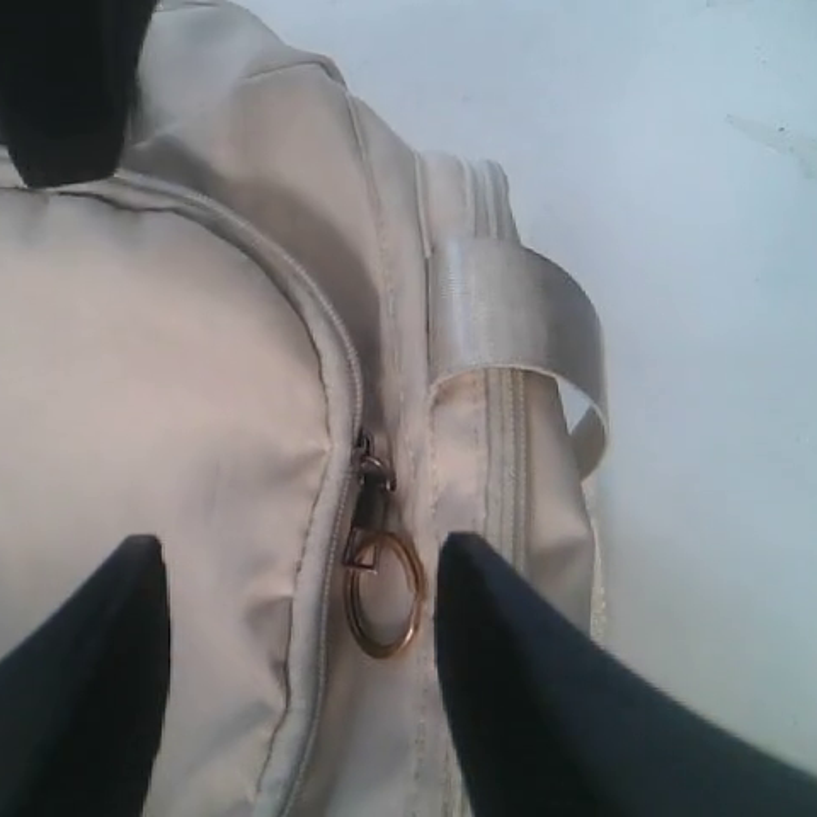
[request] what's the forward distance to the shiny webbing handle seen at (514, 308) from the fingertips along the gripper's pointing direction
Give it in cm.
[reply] About 9.5 centimetres
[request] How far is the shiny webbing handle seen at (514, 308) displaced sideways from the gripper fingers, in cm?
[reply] 5.3 centimetres to the right
